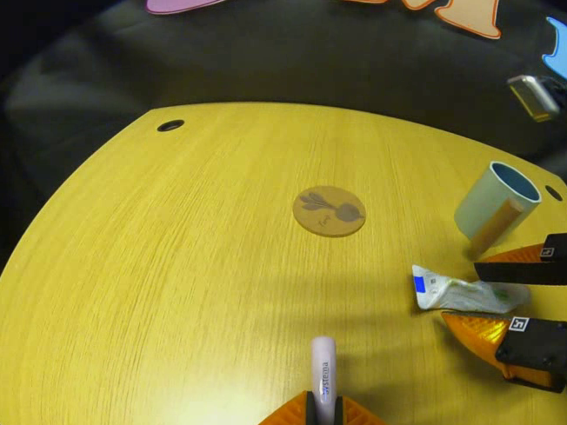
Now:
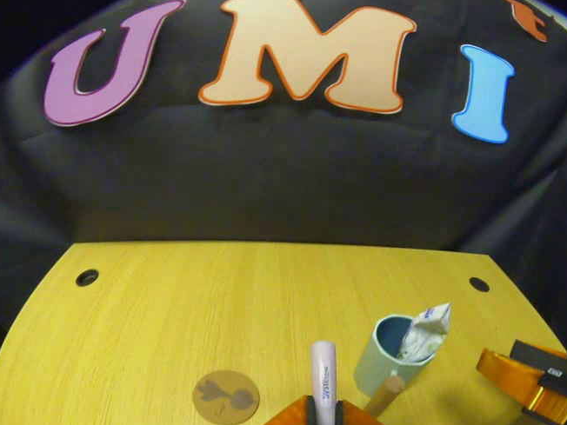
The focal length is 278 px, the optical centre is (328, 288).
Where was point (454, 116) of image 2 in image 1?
[544, 56]
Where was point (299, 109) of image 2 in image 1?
[410, 17]
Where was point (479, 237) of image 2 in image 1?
[556, 158]
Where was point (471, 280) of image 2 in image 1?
[547, 187]
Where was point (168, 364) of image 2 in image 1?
[269, 184]
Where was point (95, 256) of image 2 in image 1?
[179, 111]
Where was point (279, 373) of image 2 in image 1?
[385, 204]
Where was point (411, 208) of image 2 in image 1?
[498, 117]
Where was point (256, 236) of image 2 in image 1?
[353, 111]
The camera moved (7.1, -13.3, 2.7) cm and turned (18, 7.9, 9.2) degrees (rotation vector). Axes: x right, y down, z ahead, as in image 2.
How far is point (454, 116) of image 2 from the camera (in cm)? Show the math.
Same point in image 1: (544, 56)
Lens distortion: too large to triangulate
Depth ~ 41.4 cm
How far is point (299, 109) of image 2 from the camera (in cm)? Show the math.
Same point in image 1: (410, 17)
Lens distortion: too large to triangulate
Depth ~ 37.5 cm
